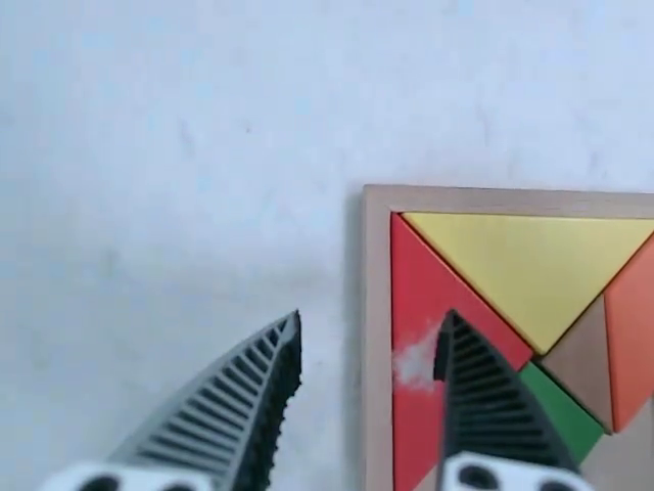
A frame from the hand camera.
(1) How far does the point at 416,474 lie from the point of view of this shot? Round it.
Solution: Its depth is about 15 cm.
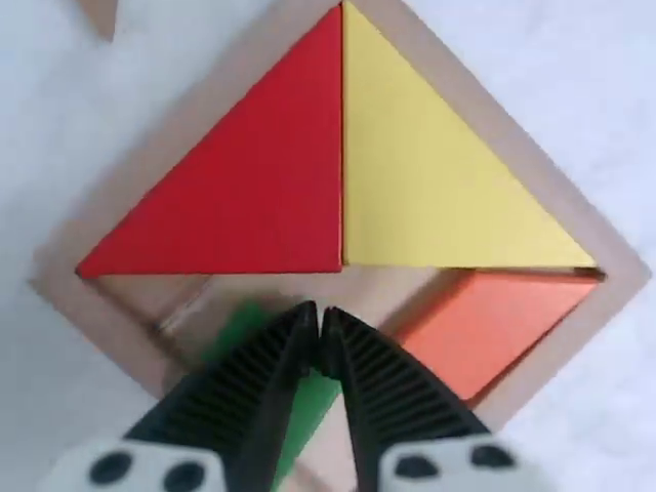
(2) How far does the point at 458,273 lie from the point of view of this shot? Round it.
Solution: Its depth is about 13 cm.
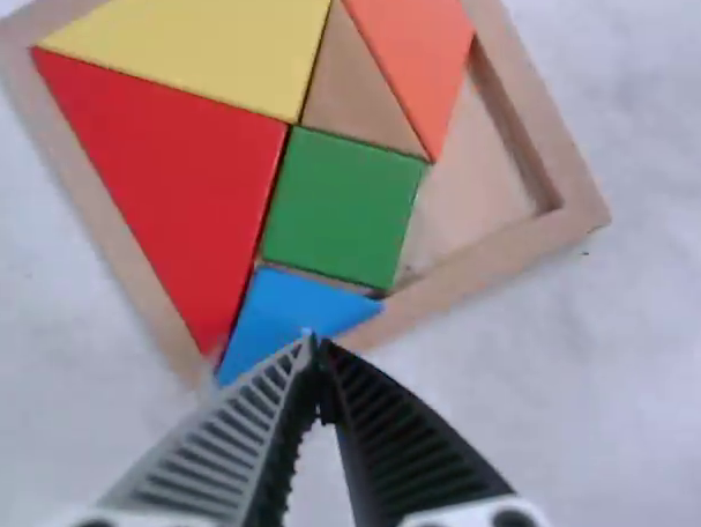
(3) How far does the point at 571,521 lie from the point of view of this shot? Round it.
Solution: Its depth is about 15 cm.
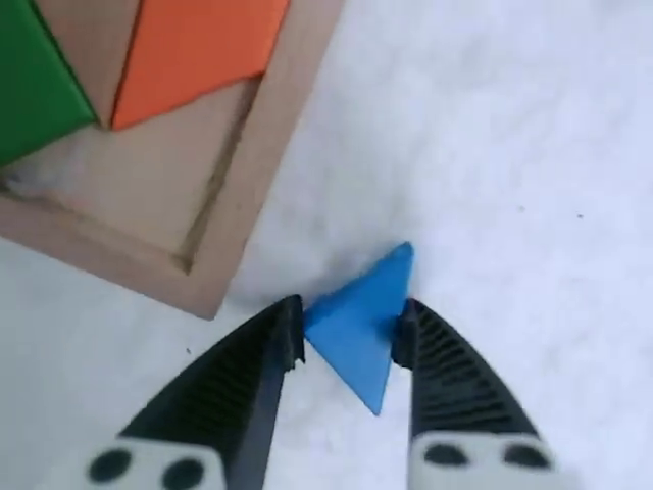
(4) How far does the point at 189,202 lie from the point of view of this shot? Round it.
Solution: Its depth is about 11 cm.
